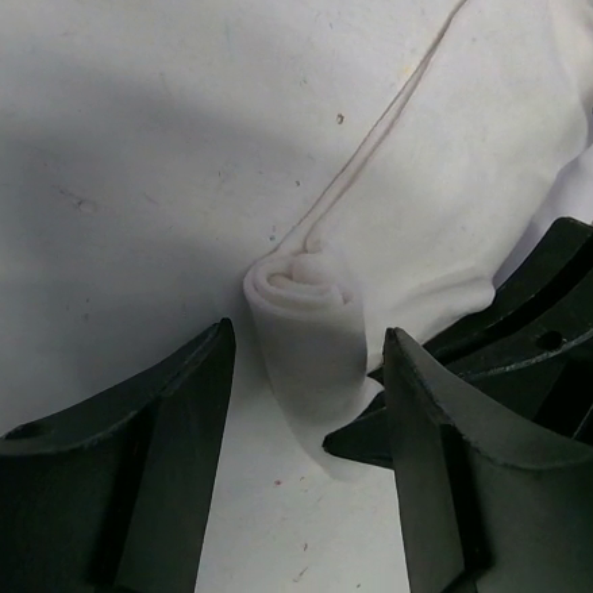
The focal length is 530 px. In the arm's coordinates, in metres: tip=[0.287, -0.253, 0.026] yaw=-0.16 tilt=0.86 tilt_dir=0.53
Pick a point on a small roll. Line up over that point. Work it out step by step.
Small roll: pixel (303, 304)
Going straight down, the gripper lands at: (306, 336)
Error right in the picture ~ 0.000 m
Error up in the picture ~ 0.009 m
Picture right, in the arm's axes = (cos(yaw), sin(yaw)) = (cos(-0.16), sin(-0.16)) = (0.987, -0.159)
Picture up, in the arm's axes = (-sin(yaw), cos(yaw)) = (0.159, 0.987)
Move = error right * picture right + error up * picture up = 0.000 * (0.987, -0.159) + 0.009 * (0.159, 0.987) = (0.001, 0.009) m
New position = tip + move = (0.287, -0.253) + (0.001, 0.009) = (0.288, -0.244) m
Distance to move = sqrt(0.001**2 + 0.009**2) = 0.009 m
Lined up before the move (within 0.02 m)? 0.009 < 0.02, so yes
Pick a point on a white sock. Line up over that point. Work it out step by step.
White sock: pixel (465, 176)
Going straight down, the gripper lands at: (306, 336)
Error right in the picture ~ 0.086 m
Error up in the picture ~ 0.033 m
Picture right, in the arm's axes = (cos(yaw), sin(yaw)) = (cos(-0.16), sin(-0.16)) = (0.987, -0.159)
Picture up, in the arm's axes = (-sin(yaw), cos(yaw)) = (0.159, 0.987)
Move = error right * picture right + error up * picture up = 0.086 * (0.987, -0.159) + 0.033 * (0.159, 0.987) = (0.090, 0.019) m
New position = tip + move = (0.287, -0.253) + (0.090, 0.019) = (0.377, -0.234) m
Distance to move = sqrt(0.090**2 + 0.019**2) = 0.092 m
Lined up before the move (within 0.02 m)? 0.092 >= 0.02, so no
